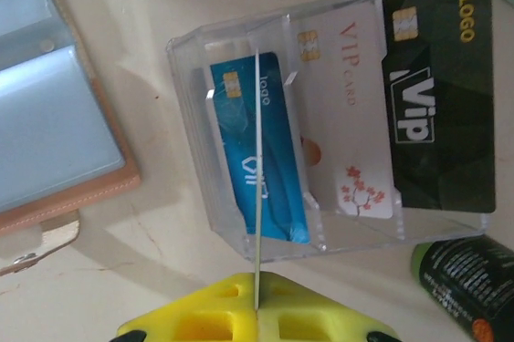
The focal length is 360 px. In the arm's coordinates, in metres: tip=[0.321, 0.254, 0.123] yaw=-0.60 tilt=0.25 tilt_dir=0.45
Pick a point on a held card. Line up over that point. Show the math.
Held card: at (280, 154)
Spot straight below the gripper: (235, 194)
Error right in the picture ≈ 0.018 m
Error up in the picture ≈ 0.021 m
Picture right, in the arm's axes = (cos(yaw), sin(yaw)) = (cos(-0.60), sin(-0.60)) = (0.825, -0.565)
Picture up, in the arm's axes = (-sin(yaw), cos(yaw)) = (0.565, 0.825)
Move = error right · picture right + error up · picture up = 0.018 · (0.825, -0.565) + 0.021 · (0.565, 0.825) = (0.027, 0.007) m
New position = tip + move = (0.321, 0.254) + (0.027, 0.007) = (0.348, 0.261) m
Length of the move = √(0.027² + 0.007²) = 0.028 m
Lined up before the move (within 0.02 m)? 0.028 ≥ 0.02, so no
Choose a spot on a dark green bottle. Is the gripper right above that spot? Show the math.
Dark green bottle: at (486, 309)
Spot straight below the gripper: (235, 194)
Error right in the picture ≈ 0.111 m
Error up in the picture ≈ -0.049 m
Picture right, in the arm's axes = (cos(yaw), sin(yaw)) = (cos(-0.60), sin(-0.60)) = (0.825, -0.565)
Picture up, in the arm's axes = (-sin(yaw), cos(yaw)) = (0.565, 0.825)
Move = error right · picture right + error up · picture up = 0.111 · (0.825, -0.565) + (-0.049) · (0.565, 0.825) = (0.064, -0.103) m
New position = tip + move = (0.321, 0.254) + (0.064, -0.103) = (0.385, 0.151) m
Length of the move = √(0.064² + (-0.103)²) = 0.121 m
Lined up (within 0.02 m)? 0.121 ≥ 0.02, so no
